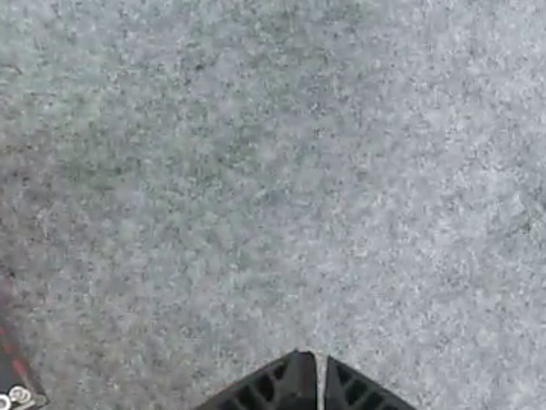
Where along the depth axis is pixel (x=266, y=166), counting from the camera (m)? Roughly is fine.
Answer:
0.29 m
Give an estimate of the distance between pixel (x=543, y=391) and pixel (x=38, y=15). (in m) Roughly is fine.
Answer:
0.26 m
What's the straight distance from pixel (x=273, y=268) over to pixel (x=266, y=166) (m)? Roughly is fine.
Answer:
0.04 m
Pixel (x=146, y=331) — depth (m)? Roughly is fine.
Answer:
0.28 m
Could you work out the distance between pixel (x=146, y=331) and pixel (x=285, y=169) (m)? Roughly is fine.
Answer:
0.09 m
